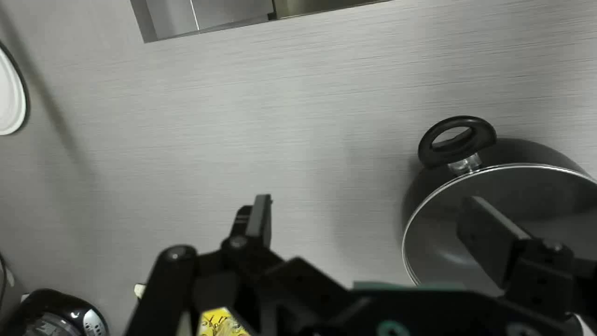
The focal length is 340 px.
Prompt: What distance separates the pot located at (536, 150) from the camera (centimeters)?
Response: 44.7

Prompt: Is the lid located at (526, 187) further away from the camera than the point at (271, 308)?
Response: Yep.

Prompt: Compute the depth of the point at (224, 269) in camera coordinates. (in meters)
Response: 0.111

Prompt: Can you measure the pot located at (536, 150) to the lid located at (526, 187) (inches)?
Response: 2.4

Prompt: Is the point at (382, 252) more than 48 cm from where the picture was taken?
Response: Yep.

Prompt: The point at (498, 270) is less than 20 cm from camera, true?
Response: Yep.

